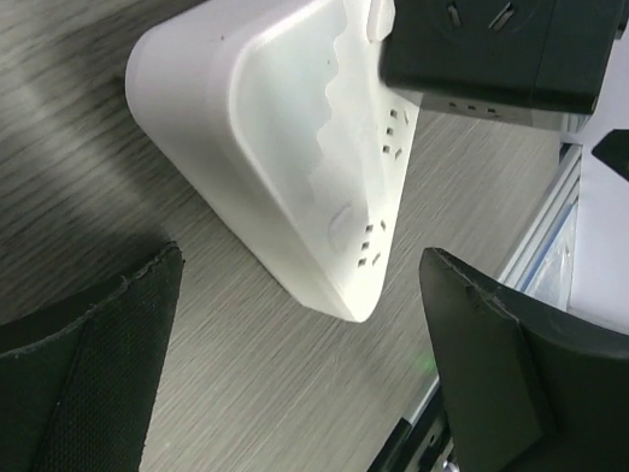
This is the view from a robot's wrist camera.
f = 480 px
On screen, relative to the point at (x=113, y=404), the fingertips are higher.
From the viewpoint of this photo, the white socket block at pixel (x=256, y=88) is 10 centimetres away.
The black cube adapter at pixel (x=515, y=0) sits 13 centimetres from the camera.
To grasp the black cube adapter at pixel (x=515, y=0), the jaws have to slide right.
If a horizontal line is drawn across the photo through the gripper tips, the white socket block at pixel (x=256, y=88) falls above it.
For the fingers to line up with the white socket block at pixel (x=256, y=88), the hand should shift 1 centimetre to the left.
